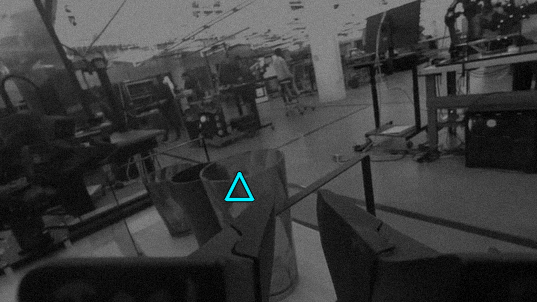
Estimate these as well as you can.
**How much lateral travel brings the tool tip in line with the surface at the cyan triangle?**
left 0.039 m

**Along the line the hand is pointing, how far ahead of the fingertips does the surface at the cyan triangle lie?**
approx. 0.133 m

